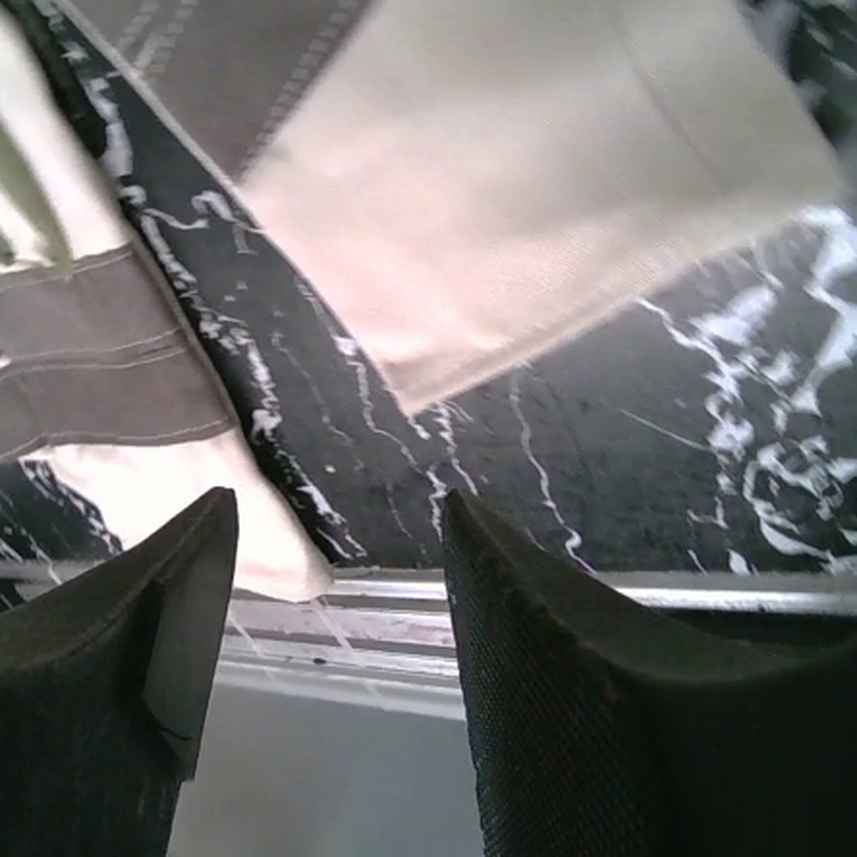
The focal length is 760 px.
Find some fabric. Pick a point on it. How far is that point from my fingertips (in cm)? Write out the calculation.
Where the fingertips would meet: at (339, 502), depth ≈ 14.9 cm
Fabric: at (554, 122), depth ≈ 16.5 cm
Forward = object depth - fingertip depth = 16.5 - 14.9 = 1.6 cm
Right of the fingertips ≈ 4.7 cm
Down from the fingertips ≈ -8.1 cm
Total distance = √(forward² + right² + down²) = √(1.6² + 4.7² + (-8.1)²) = 9.5 cm
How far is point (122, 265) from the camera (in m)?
0.246
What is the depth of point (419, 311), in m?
0.212
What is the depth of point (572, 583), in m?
0.095
